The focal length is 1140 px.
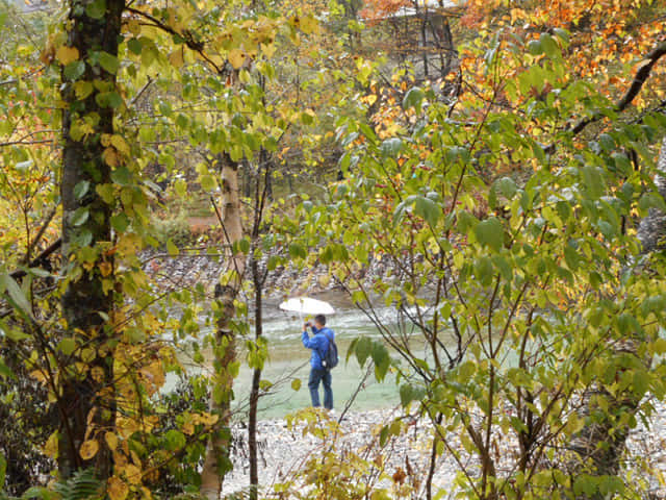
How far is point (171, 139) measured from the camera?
6238 millimetres

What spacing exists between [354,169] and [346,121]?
0.60 m

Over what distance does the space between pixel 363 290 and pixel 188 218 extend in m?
42.0

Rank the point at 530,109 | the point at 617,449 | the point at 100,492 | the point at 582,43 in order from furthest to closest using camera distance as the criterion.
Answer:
the point at 582,43 → the point at 617,449 → the point at 530,109 → the point at 100,492

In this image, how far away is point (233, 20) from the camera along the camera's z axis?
5660mm

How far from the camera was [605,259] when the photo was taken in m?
4.45

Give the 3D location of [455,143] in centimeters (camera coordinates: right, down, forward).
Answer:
(51, -44, 475)

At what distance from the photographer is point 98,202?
13.7 feet

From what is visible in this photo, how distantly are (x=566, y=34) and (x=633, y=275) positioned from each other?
1.11 meters

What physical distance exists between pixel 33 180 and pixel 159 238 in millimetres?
5092

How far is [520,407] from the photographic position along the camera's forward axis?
561 centimetres

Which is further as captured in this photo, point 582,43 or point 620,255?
point 582,43

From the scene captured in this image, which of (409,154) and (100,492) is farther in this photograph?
(409,154)

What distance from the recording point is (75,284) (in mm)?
4258

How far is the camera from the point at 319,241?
5.78 metres

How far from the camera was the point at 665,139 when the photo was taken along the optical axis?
8391 millimetres

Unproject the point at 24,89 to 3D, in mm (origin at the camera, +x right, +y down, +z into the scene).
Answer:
(-1342, -700, 4969)

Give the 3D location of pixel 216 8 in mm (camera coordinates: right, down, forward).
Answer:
(-551, -1144, 5422)

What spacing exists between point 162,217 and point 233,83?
36020 mm

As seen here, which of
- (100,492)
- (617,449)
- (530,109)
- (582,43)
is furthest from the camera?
(582,43)

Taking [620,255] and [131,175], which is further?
[620,255]

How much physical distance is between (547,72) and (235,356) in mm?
3650

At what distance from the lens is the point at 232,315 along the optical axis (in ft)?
26.9
